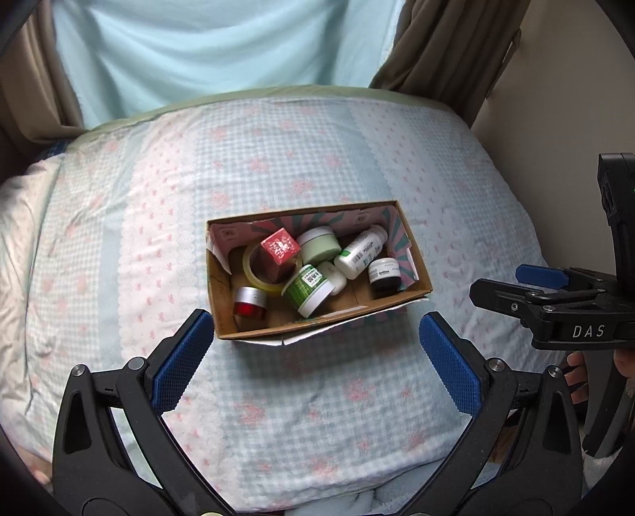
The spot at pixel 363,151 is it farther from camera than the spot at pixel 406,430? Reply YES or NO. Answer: YES
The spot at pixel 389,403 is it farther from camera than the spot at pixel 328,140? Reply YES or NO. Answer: NO
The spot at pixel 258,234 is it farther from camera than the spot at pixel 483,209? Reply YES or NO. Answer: NO
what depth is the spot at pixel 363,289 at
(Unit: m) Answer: 0.429
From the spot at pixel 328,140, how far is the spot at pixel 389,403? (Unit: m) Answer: 0.586
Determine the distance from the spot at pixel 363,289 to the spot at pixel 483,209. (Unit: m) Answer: 0.434
